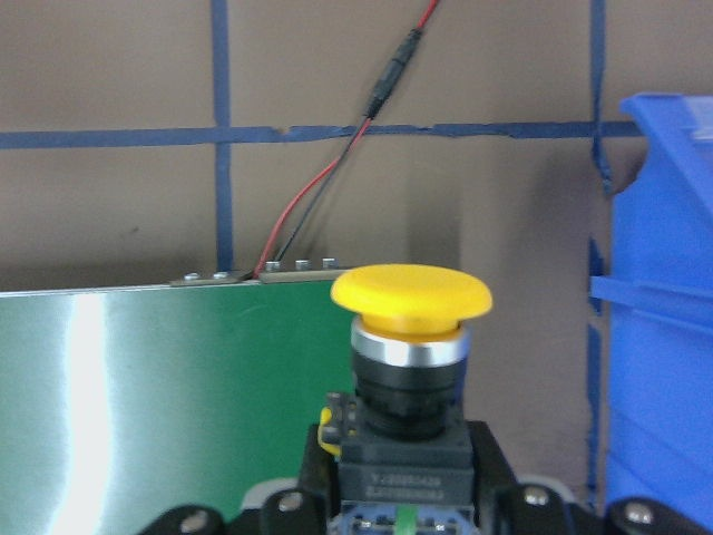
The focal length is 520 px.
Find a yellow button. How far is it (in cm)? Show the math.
Location: (402, 301)
Edges: (334, 301), (491, 301)
Size in the image = 491 - 334 = 157 px
Actual size ~ 4.2 cm
Depth = focal length * actual size / size in the image = 520 * 4.2 / 157 = 13.9 cm
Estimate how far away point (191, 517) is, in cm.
10.4
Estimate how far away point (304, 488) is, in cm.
11.8
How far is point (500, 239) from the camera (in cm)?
33.4
